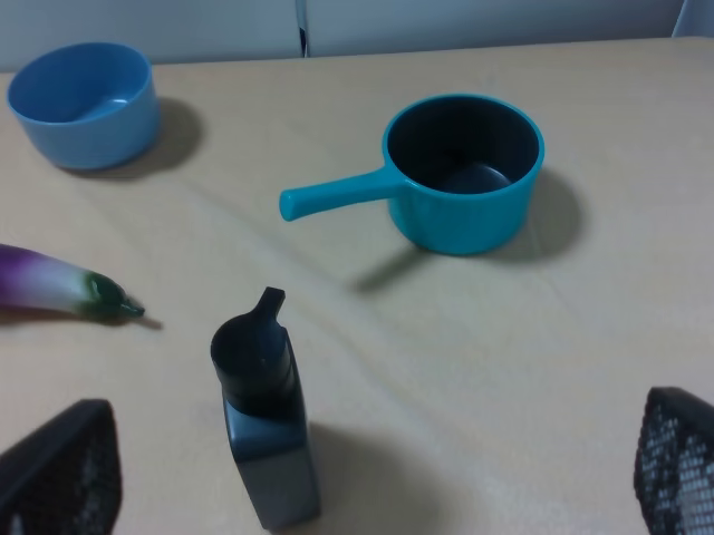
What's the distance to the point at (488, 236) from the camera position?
487 mm
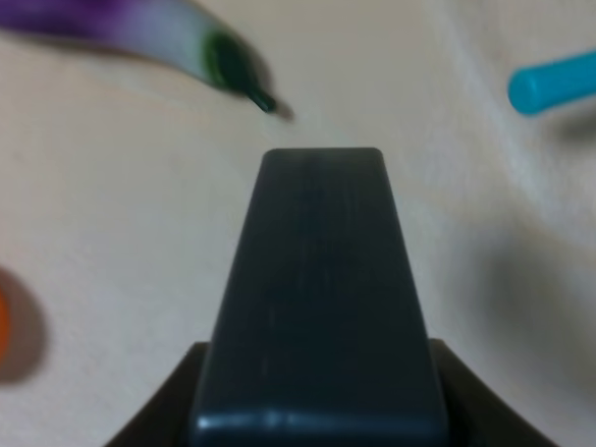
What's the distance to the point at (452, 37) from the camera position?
310 mm
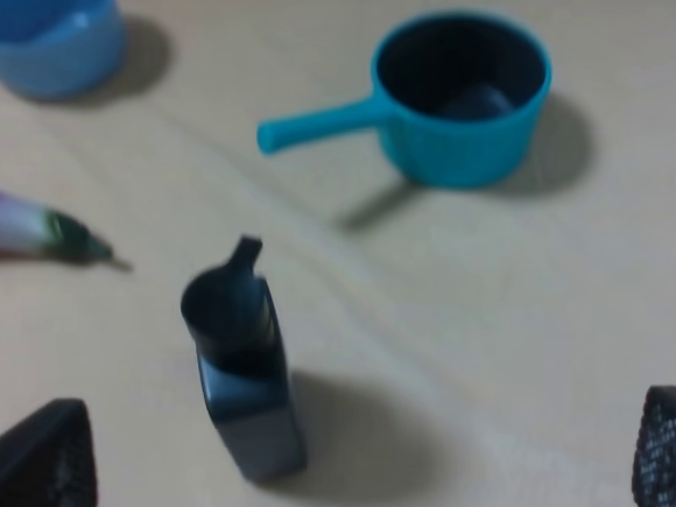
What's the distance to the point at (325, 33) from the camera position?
580 mm
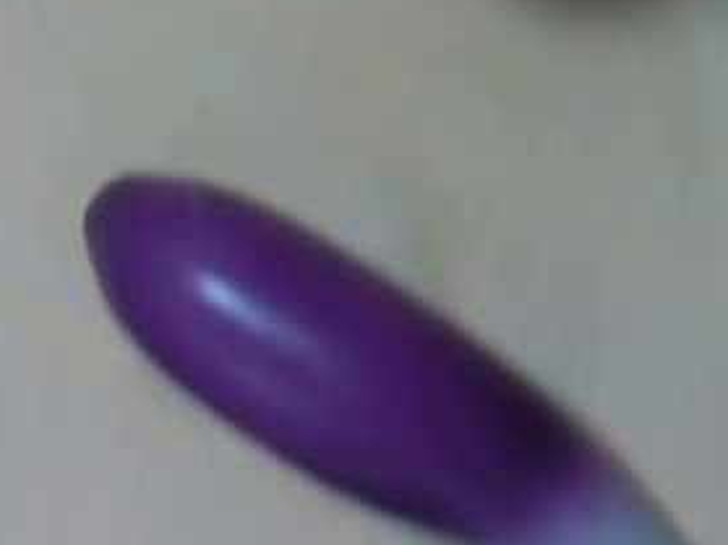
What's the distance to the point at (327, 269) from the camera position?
352 mm
